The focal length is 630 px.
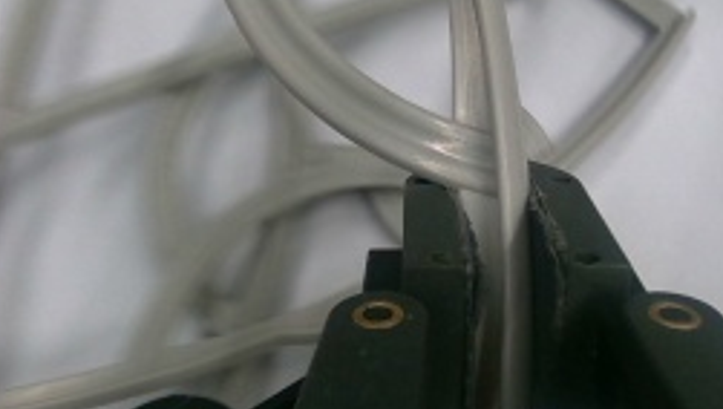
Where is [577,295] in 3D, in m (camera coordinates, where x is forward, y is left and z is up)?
(0.073, -0.026, -0.011)

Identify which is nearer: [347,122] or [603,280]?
[603,280]

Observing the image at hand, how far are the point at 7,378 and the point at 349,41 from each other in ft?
0.53

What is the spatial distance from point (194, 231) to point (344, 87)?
142 millimetres

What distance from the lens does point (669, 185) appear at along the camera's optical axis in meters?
0.21

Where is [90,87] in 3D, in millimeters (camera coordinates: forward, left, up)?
(245, 100, 44)

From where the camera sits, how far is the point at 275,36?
0.09 meters

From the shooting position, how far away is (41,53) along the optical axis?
0.25 m

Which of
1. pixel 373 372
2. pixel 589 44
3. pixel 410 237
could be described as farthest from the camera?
pixel 589 44

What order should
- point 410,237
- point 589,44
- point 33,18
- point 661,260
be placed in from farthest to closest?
point 33,18 > point 589,44 > point 661,260 > point 410,237

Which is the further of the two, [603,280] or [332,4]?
[332,4]

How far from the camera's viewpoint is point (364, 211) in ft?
0.72

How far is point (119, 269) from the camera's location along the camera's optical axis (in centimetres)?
22.1

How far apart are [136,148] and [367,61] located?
0.294 ft

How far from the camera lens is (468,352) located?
80 mm

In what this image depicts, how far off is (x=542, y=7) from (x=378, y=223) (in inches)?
4.34

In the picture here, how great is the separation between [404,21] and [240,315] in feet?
0.41

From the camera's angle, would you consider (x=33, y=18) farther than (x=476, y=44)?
Yes

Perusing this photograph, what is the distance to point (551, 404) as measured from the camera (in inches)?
3.08

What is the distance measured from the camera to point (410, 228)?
3.36 inches

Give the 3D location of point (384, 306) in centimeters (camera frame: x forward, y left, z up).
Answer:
(7.3, -0.3, -1.2)

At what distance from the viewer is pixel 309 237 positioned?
0.716 ft
